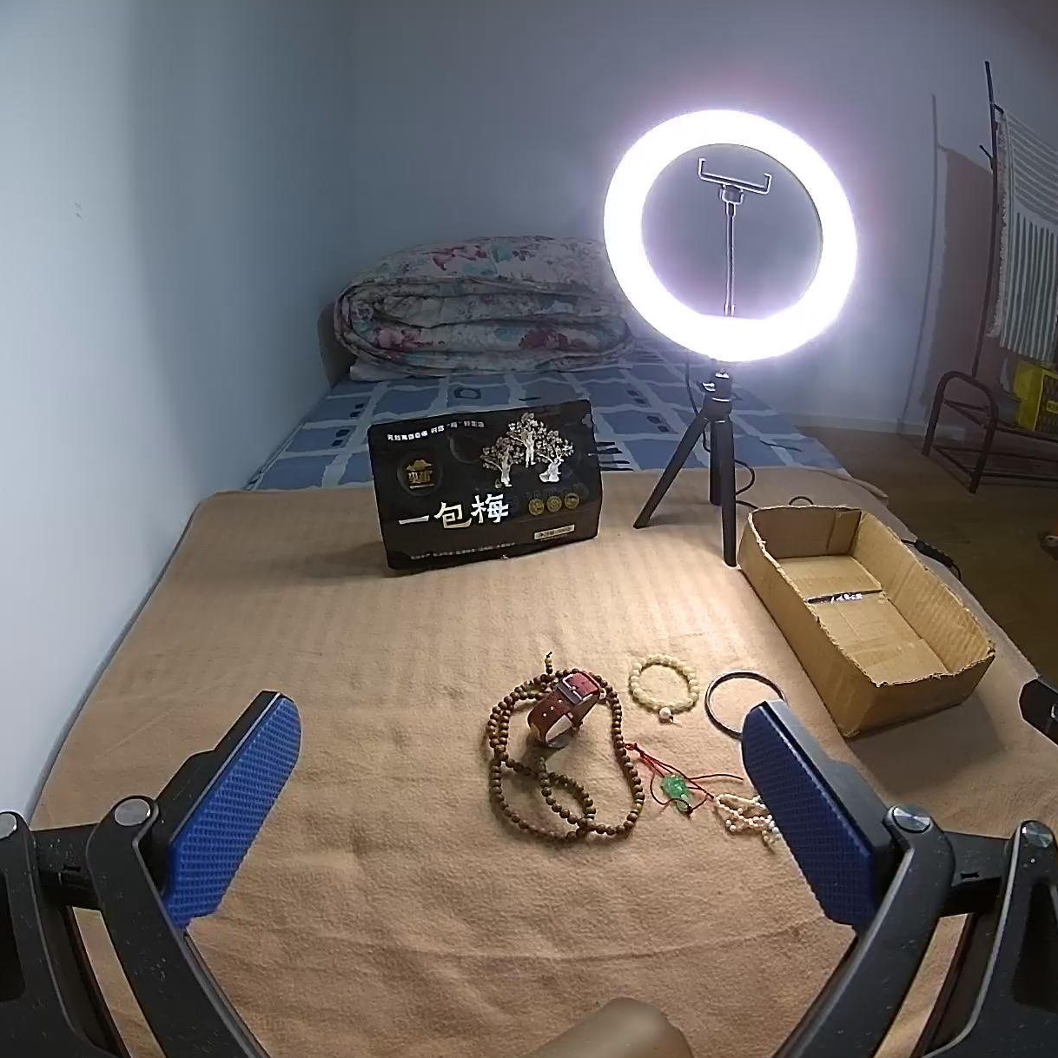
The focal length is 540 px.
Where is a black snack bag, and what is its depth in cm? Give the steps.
Location: (511, 479)
Edge pixels: (376, 499), (598, 467)
Span in pixels = sqrt((598 - 376)^2 + (499 - 467)^2) = 224 px
Physical span: about 23.5 cm
Distance = focal length * physical span / span in pixels = 540 * 23.5 / 224 = 56.7 cm
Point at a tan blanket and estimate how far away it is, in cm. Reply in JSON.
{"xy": [394, 942], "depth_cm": 24.2}
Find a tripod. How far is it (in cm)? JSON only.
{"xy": [713, 413], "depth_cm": 53.4}
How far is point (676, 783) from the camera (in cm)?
33.1
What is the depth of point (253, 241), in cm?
73.9
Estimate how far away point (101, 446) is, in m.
0.432
